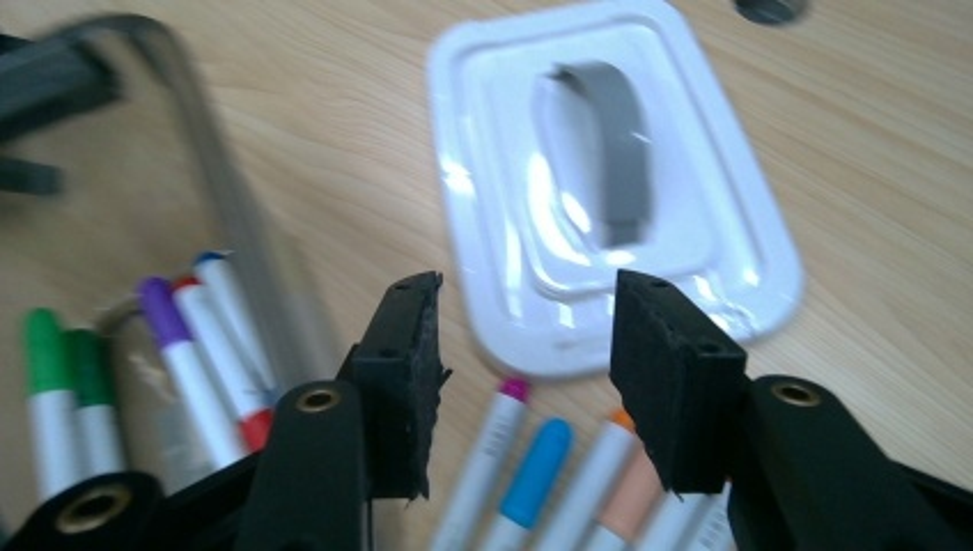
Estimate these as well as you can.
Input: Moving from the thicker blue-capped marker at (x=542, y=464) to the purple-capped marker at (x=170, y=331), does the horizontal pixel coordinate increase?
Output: no
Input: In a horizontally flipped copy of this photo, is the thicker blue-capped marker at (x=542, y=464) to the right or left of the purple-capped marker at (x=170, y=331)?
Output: left
